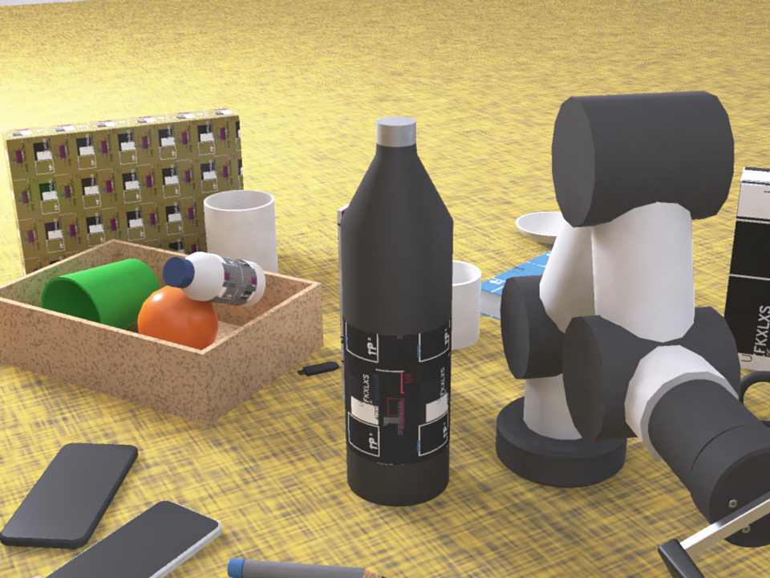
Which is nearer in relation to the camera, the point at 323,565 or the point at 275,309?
the point at 323,565

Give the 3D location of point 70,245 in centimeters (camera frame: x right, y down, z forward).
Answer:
(-39.8, -5.5, 129.3)

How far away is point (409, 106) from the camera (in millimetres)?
2274

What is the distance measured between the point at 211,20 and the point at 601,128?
3.184 metres

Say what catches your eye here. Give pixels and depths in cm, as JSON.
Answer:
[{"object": "box", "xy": [119, 181], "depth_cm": 129.2}]

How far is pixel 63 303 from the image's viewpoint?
44.44 inches

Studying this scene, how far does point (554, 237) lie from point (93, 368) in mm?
658

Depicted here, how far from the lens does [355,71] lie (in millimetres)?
2682

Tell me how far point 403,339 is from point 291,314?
0.974 feet

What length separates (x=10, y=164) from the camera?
122.9 cm

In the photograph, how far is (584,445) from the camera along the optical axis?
2.830 ft

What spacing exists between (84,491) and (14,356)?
0.287m

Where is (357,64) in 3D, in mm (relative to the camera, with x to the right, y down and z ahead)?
(-75, -607, 2770)

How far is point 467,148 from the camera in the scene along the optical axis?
192.2 centimetres

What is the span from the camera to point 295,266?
53.49 inches

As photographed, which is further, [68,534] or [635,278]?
[68,534]

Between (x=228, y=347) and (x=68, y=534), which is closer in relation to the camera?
(x=68, y=534)

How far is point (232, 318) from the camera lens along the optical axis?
117.5 cm
